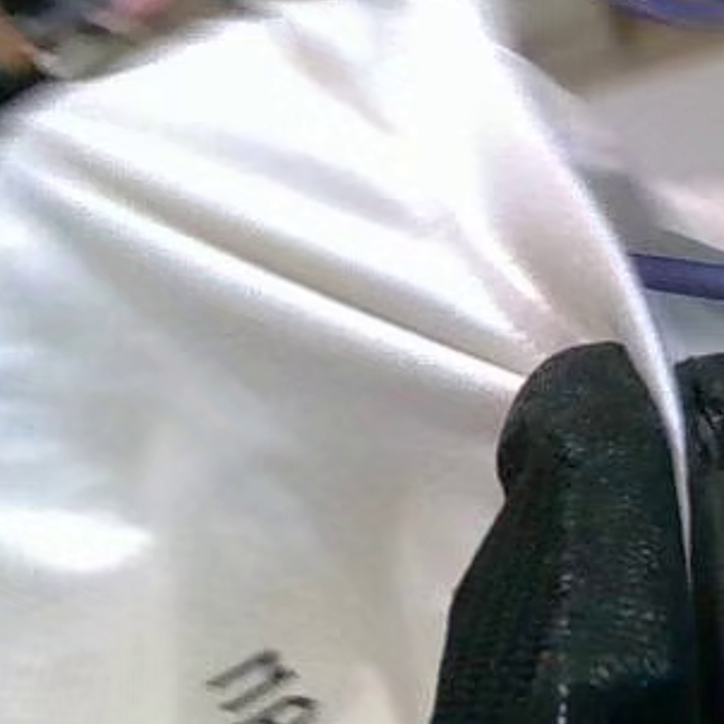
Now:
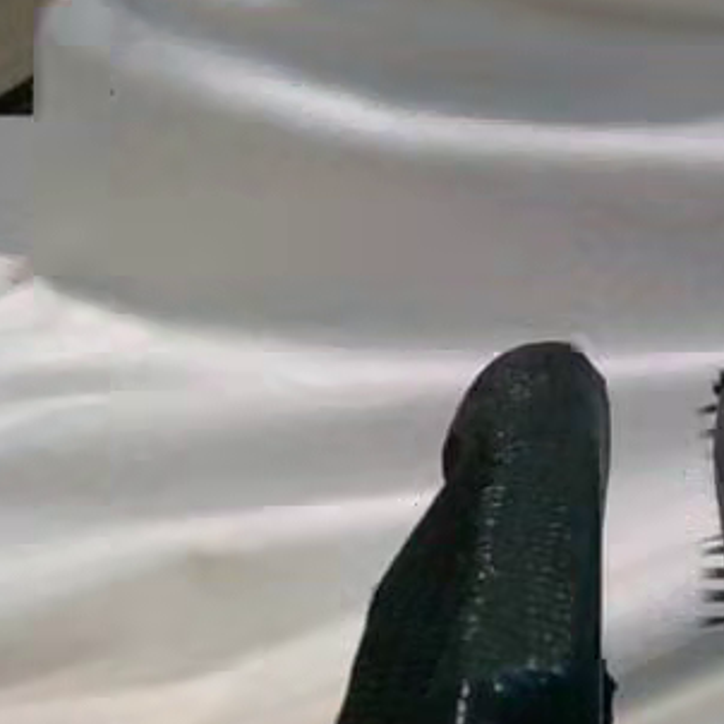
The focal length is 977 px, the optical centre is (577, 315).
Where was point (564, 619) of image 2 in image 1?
on the gripper
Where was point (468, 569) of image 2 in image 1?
on the gripper
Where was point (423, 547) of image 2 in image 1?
on the gripper
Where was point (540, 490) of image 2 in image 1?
on the gripper
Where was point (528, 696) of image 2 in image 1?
on the gripper
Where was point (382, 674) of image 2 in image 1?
on the gripper
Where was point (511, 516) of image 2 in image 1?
on the gripper
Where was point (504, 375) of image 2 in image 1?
on the gripper
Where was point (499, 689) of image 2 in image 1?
on the gripper
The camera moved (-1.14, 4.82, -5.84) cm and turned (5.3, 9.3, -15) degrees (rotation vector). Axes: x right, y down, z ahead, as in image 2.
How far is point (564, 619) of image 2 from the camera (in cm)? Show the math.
Same point in image 1: it moves with the camera, so can't triangulate
Depth ≈ 6.2 cm
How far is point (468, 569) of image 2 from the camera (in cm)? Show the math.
Same point in image 1: it moves with the camera, so can't triangulate
Depth ≈ 6.2 cm
